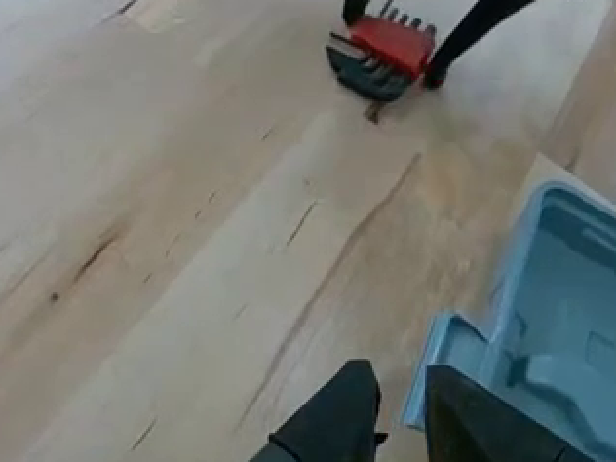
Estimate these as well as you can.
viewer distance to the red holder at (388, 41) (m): 0.29
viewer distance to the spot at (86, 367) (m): 0.18
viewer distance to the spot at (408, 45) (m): 0.29
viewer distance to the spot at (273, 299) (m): 0.21
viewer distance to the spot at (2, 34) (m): 0.24
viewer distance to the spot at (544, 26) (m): 0.34
